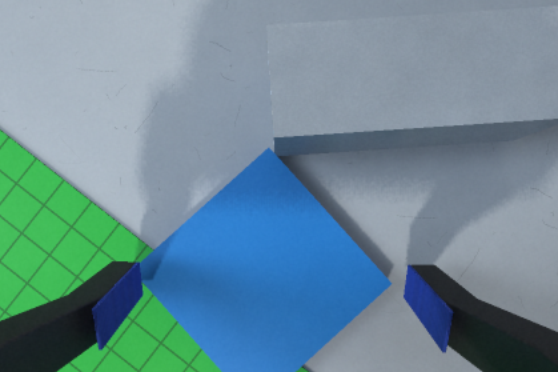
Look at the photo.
gripper translation to the point at 533,178 ... right: 0.111 meters / up: 0.035 meters / forward: 0.024 meters
the tile at pixel 263,275 left/right from fingers ... left: 0.005 meters
